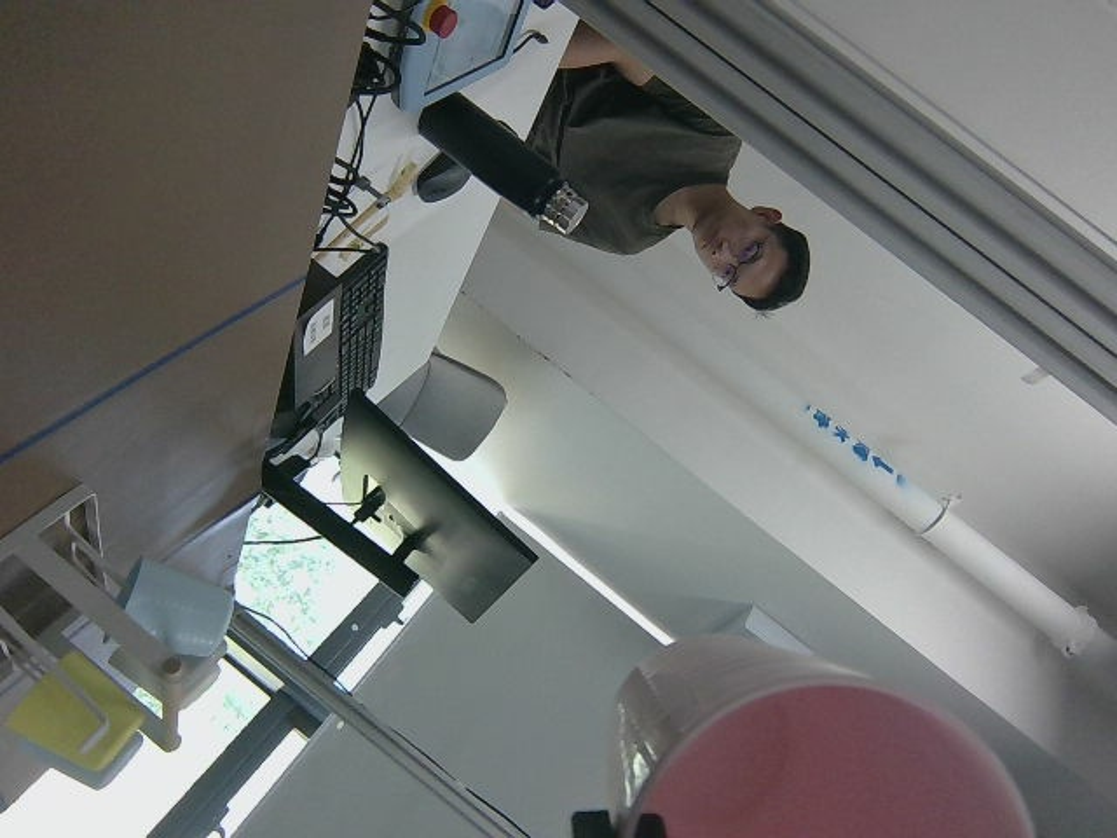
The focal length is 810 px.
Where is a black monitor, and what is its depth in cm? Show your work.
Location: (459, 549)
Edges: (342, 440), (504, 591)
Apparent span = sqrt((504 - 342)^2 + (591 - 440)^2) = 221 px
Physical span: about 31.2 cm
Distance = focal length * physical span / apparent span = 810 * 31.2 / 221 = 114.4 cm
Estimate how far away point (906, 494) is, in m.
2.481
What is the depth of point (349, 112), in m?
0.850
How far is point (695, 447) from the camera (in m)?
2.458
